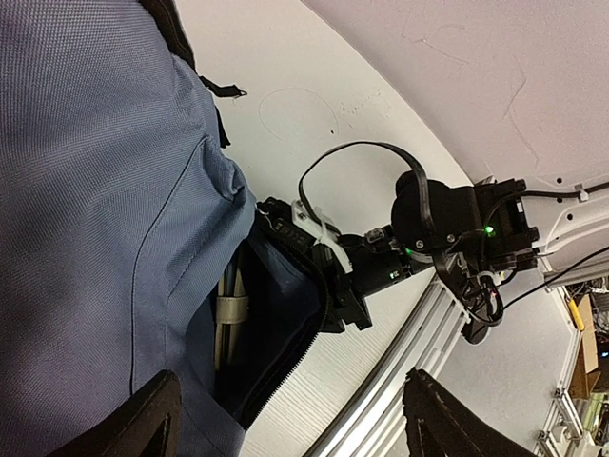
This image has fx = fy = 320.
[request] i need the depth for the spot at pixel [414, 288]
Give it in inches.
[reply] I'd say 18.4in.
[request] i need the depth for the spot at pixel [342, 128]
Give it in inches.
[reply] I'd say 19.9in.
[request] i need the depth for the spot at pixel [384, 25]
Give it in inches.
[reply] I'd say 21.5in.
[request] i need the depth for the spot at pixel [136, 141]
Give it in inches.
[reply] I'd say 5.4in.
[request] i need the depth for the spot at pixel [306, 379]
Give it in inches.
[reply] I'd say 14.4in.
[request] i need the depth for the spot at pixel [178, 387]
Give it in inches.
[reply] I'd say 3.6in.
